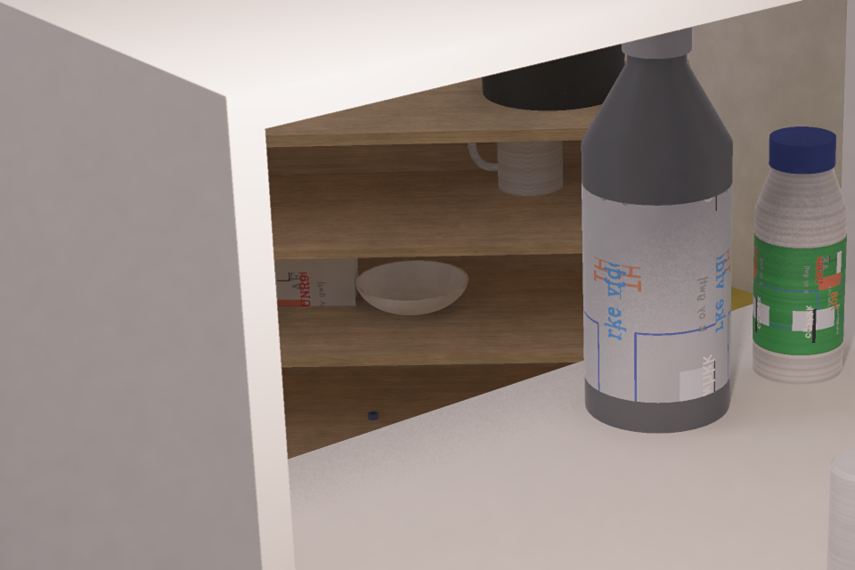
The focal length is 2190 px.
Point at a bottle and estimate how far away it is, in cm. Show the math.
Pixel: (800, 261)
Edges: (796, 384), (803, 126)
Span in the image = sqrt((803 - 796)**2 + (384 - 126)**2) = 258 px
Actual span ~ 11.9 cm
Distance = focal length * actual span / span in the image = 2190 * 11.9 / 258 = 101.0 cm
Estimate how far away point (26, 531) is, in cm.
75.9
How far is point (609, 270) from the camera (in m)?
0.95
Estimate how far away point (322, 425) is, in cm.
266.9
